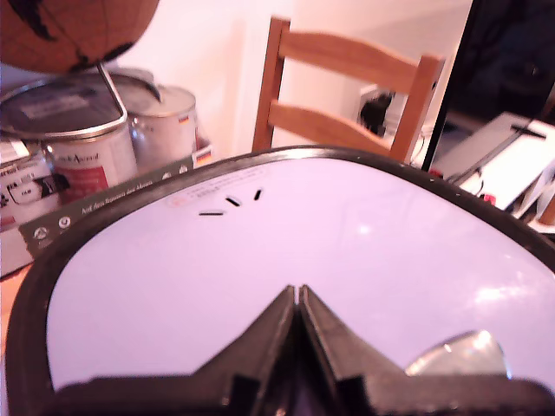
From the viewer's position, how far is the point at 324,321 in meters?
0.103

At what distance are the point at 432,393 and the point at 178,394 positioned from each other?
0.114 feet

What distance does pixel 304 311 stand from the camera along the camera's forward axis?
0.111m

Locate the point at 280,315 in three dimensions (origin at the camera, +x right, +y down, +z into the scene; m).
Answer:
(0.000, 0.030, 0.107)

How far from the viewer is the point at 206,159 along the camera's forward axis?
0.589 meters

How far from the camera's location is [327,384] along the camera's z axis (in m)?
0.081

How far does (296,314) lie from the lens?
4.51 inches

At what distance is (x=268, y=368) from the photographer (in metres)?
0.082

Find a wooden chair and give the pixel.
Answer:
[347, 95]

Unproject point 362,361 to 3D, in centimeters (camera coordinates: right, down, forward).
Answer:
(1.7, 3.3, 8.3)

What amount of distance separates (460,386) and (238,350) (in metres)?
0.050

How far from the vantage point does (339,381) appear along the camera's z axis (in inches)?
2.85

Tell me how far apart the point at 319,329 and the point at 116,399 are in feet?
0.177

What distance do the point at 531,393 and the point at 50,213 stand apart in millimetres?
482

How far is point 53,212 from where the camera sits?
44.0cm
